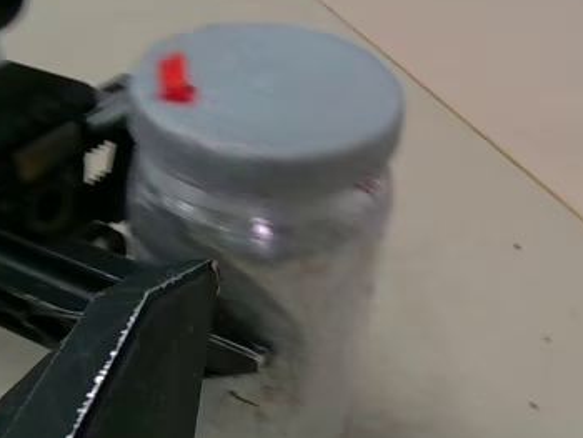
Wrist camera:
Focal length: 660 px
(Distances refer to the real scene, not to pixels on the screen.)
How far is the spot at pixel (289, 237) to the spot at pixel (209, 318)? about 26 mm
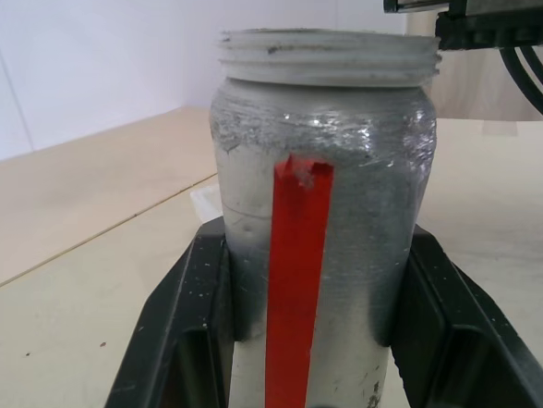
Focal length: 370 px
How far is the spot at pixel (425, 299) to the spot at pixel (319, 359)? about 25 mm
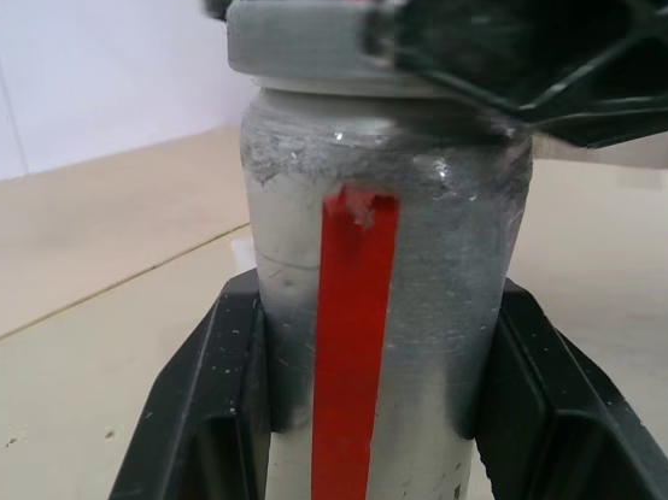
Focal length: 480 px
How far is the spot at pixel (379, 448) to the spot at pixel (217, 345)? about 30 mm
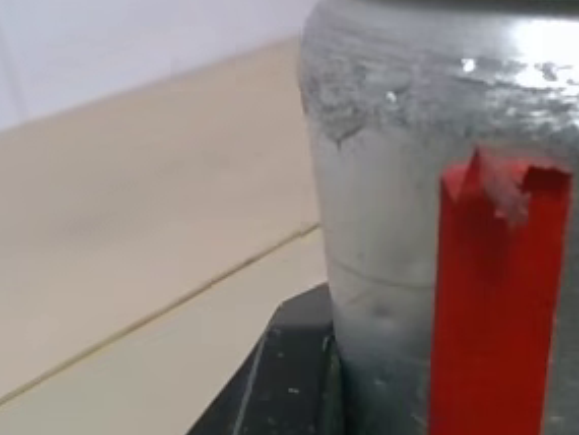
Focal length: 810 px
How far is the spot at pixel (27, 411) to the spot at pixel (374, 401)? about 278 mm
